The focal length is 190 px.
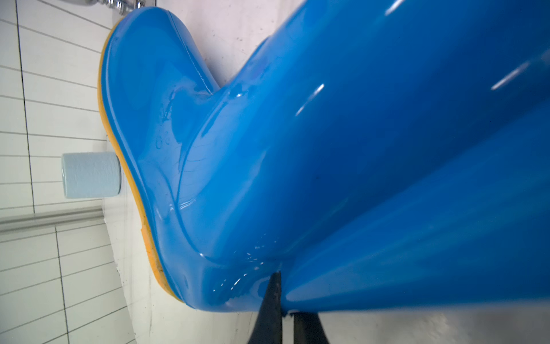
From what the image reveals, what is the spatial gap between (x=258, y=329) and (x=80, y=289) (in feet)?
2.335

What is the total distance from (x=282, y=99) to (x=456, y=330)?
0.119 meters

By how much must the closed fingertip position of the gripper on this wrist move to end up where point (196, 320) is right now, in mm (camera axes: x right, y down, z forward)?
(-99, 116, 133)

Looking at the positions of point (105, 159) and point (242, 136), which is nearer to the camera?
point (242, 136)

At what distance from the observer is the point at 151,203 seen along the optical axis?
11.7cm

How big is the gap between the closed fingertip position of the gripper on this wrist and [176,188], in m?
0.072

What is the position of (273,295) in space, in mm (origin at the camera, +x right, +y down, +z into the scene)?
(-3, 46, 77)

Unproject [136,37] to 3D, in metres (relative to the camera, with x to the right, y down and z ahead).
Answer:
(-0.098, -0.085, 0.131)

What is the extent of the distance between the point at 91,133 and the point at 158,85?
58.3 cm

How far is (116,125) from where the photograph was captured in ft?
0.404

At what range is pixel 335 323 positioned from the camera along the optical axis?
0.120 metres

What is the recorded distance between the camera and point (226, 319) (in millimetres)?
190

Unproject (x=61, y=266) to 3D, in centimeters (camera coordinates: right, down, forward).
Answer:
(-58.0, 23.5, 51.0)

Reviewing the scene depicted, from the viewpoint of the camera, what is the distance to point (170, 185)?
0.110m

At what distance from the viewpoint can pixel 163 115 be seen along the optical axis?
4.83 inches

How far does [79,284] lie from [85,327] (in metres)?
0.105

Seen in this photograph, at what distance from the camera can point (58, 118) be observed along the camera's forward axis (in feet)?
1.519

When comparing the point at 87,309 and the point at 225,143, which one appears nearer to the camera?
the point at 225,143

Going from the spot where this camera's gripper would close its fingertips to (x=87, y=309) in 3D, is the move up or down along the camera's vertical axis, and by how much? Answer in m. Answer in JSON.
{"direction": "down", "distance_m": 0.272}

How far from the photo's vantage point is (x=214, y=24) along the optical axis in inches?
6.43

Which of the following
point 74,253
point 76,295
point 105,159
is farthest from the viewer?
point 74,253

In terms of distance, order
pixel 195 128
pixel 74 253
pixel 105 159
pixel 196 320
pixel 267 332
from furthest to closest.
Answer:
pixel 74 253
pixel 105 159
pixel 196 320
pixel 195 128
pixel 267 332

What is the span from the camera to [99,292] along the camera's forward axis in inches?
20.08

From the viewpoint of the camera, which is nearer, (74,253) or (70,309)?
(70,309)

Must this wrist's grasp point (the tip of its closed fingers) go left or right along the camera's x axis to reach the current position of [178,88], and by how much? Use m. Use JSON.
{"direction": "left", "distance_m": 0.068}

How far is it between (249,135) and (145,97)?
98 mm

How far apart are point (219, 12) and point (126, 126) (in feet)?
0.371
